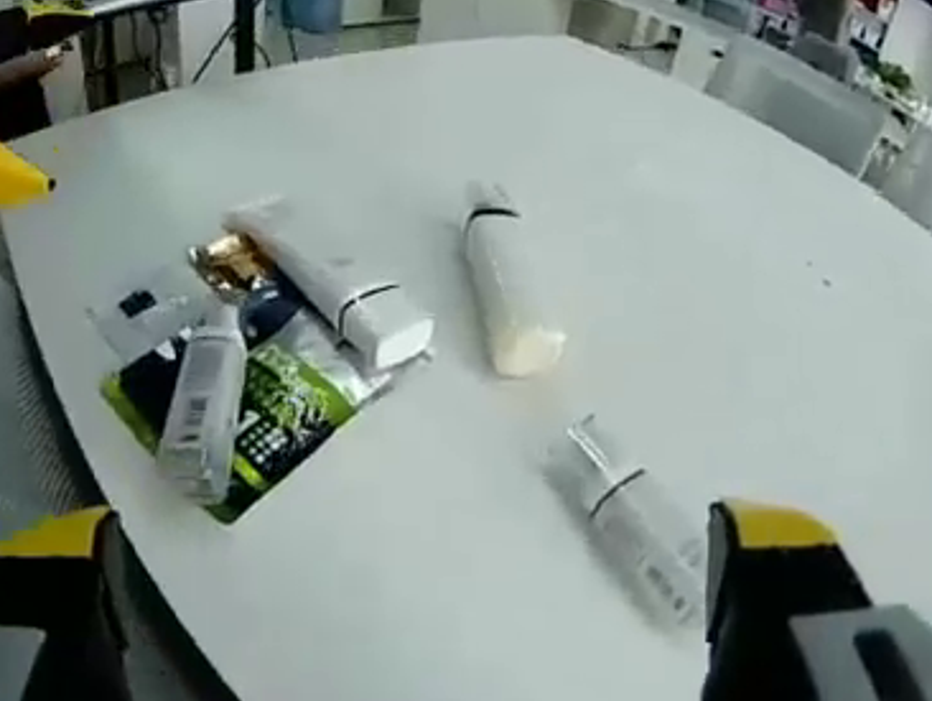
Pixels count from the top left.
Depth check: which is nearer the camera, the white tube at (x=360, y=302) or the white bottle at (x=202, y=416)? white bottle
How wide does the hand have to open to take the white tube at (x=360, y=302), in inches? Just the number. 1.4
